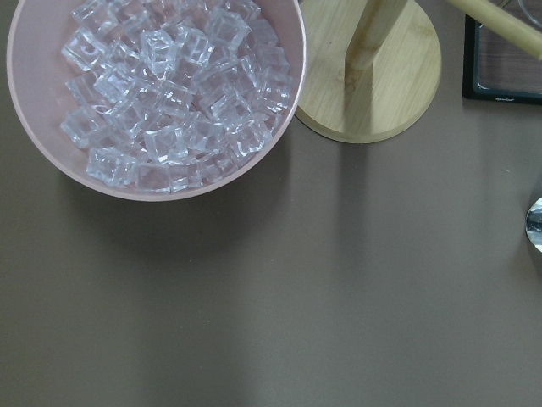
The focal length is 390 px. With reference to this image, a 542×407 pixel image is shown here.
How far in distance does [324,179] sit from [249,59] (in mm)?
121

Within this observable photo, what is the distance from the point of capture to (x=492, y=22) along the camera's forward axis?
197 millimetres

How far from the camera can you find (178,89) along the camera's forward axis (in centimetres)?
30.9

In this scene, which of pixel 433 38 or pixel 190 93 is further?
pixel 433 38

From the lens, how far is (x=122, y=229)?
1.129 feet

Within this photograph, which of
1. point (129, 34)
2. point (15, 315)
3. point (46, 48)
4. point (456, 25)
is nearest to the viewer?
point (46, 48)

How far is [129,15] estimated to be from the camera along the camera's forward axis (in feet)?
1.003

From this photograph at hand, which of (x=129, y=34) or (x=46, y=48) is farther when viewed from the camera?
(x=129, y=34)

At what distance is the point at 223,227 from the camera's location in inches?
13.65

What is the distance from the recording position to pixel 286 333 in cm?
34.0

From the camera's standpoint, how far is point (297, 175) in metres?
0.352

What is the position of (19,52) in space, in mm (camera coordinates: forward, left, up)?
(258, 168, 99)

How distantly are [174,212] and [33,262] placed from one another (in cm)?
12.8

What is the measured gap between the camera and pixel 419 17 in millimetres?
357

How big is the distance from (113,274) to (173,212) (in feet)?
0.243

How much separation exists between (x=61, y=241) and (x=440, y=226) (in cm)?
33.5

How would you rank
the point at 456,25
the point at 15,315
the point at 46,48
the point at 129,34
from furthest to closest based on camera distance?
the point at 456,25
the point at 15,315
the point at 129,34
the point at 46,48

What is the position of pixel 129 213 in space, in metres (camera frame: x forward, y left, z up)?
(0.345, 0.125, -0.010)

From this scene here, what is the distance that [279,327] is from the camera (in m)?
0.340

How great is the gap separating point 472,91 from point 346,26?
0.128 m

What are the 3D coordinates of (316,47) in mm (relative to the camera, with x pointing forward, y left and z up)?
(354, -40, 139)

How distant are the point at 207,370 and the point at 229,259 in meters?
0.095

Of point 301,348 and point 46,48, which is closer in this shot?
point 46,48
